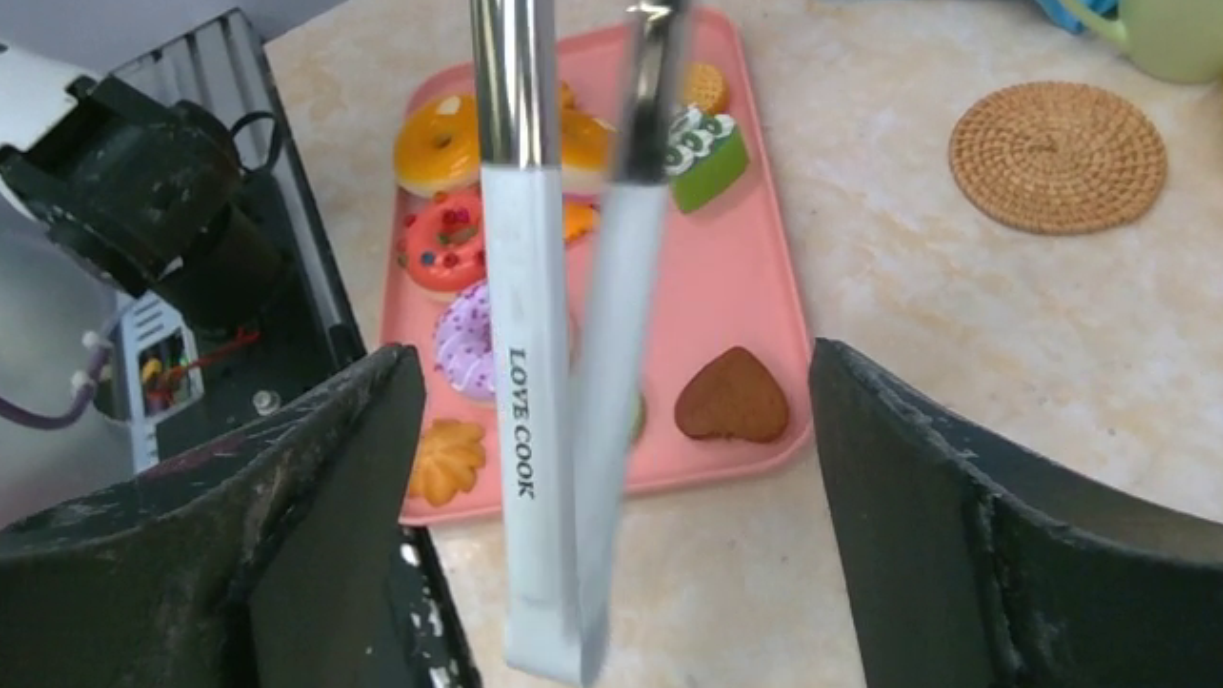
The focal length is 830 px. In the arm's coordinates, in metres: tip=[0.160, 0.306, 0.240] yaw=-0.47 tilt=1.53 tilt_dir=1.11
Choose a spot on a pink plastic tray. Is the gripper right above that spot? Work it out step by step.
Pink plastic tray: pixel (724, 296)
Going straight down, the gripper lands at: (750, 642)
Offset right in the image ≈ 0.001 m
Offset up in the image ≈ 0.159 m
Image right, in the arm's axes = (cos(yaw), sin(yaw)) = (cos(-0.47), sin(-0.47)) = (0.892, -0.453)
Image up, in the arm's axes = (-sin(yaw), cos(yaw)) = (0.453, 0.892)
Move = offset right * image right + offset up * image up = 0.001 * (0.892, -0.453) + 0.159 * (0.453, 0.892) = (0.073, 0.141) m
New position = tip + move = (0.160, 0.306) + (0.073, 0.141) = (0.233, 0.447) m
Length of the move = sqrt(0.073^2 + 0.141^2) = 0.159 m
Lined up (within 0.02 m)? 0.159 >= 0.02, so no
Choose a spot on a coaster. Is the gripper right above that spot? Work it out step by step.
Coaster: pixel (1056, 153)
Going straight down, the gripper lands at: (750, 642)
Offset right in the image ≈ 0.174 m
Offset up in the image ≈ 0.214 m
Image right, in the arm's axes = (cos(yaw), sin(yaw)) = (cos(-0.47), sin(-0.47)) = (0.892, -0.453)
Image up, in the arm's axes = (-sin(yaw), cos(yaw)) = (0.453, 0.892)
Move = offset right * image right + offset up * image up = 0.174 * (0.892, -0.453) + 0.214 * (0.453, 0.892) = (0.252, 0.112) m
New position = tip + move = (0.160, 0.306) + (0.252, 0.112) = (0.412, 0.418) m
Length of the move = sqrt(0.252^2 + 0.112^2) = 0.276 m
Lined up (within 0.02 m)? 0.276 >= 0.02, so no
